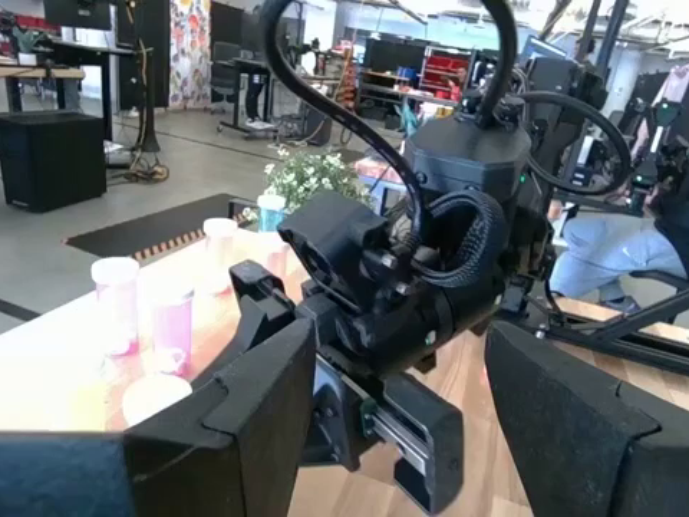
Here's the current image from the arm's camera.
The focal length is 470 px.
Input: Quick one: depth of the surface at (587, 328)? A rough figure will do.
Output: approx. 0.7 metres
Input: Out of the surface at (210, 422) and the surface at (348, 29), which is closer in?
Output: the surface at (210, 422)
Input: What distance is the surface at (205, 168) from the camera at? A rough figure will do.
Output: approx. 4.4 metres
Input: Which of these two is further from the camera: the surface at (434, 325), the surface at (124, 168)?
Output: the surface at (124, 168)
Input: For this image, determine the depth of the surface at (257, 187). A rough figure will do.
Output: approx. 4.1 metres
Input: Next, the distance between the surface at (434, 325) and the surface at (205, 168). A rough figure will do.
Output: approx. 4.5 metres
